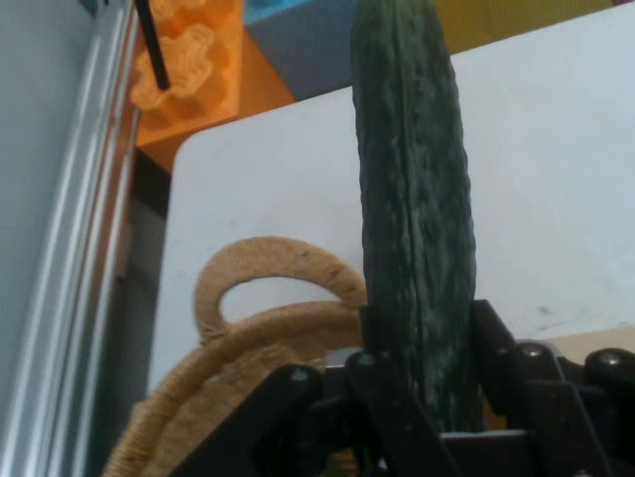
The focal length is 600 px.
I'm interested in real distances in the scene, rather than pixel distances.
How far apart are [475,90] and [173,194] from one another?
285 millimetres

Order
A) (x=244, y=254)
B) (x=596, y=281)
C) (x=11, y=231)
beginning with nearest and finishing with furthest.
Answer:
1. (x=244, y=254)
2. (x=596, y=281)
3. (x=11, y=231)

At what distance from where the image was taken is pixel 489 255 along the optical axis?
41.1 cm

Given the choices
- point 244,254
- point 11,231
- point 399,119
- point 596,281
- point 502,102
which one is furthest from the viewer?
point 11,231

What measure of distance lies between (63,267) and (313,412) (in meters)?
0.608

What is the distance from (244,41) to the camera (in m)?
0.793

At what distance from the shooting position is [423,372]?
0.523 feet

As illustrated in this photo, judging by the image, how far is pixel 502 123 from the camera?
1.493 feet

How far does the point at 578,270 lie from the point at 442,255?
0.251 meters

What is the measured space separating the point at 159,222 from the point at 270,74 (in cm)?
26.8

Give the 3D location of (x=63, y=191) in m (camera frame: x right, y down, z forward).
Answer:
(-0.303, -0.055, 0.719)

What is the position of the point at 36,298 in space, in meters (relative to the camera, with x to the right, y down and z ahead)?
(-0.301, 0.065, 0.646)

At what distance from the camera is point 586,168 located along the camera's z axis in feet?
1.351

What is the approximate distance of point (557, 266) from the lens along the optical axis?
389 millimetres

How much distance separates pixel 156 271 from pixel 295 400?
29.97 inches

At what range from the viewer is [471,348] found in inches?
6.60

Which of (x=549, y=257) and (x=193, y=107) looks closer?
(x=549, y=257)

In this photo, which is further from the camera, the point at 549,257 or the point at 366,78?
the point at 549,257

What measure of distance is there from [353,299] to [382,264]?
153mm

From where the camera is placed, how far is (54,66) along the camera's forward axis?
2.560ft

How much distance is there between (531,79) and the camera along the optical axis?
18.20 inches

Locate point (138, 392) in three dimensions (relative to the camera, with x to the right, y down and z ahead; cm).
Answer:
(-22.7, 19.5, 76.2)
